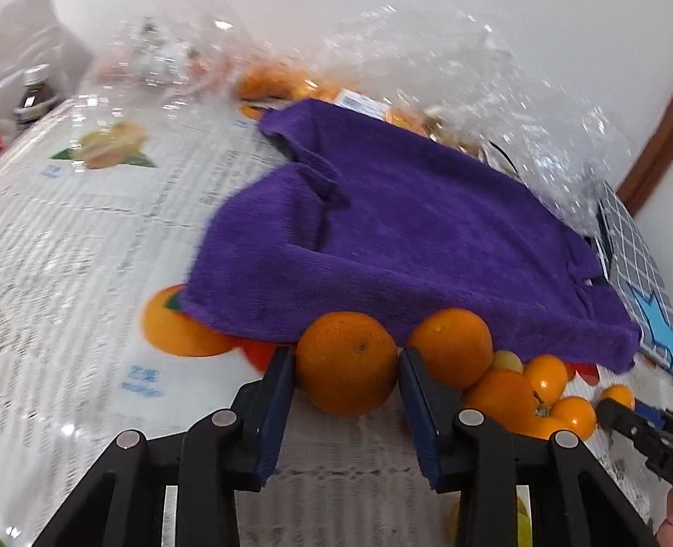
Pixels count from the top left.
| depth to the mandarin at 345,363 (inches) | 4.1 |
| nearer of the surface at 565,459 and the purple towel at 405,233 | surface at 565,459 |
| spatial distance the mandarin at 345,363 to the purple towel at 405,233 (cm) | 14.3 |
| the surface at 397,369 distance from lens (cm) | 11.2 |
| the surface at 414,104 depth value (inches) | 14.4 |
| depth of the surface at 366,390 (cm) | 10.4 |
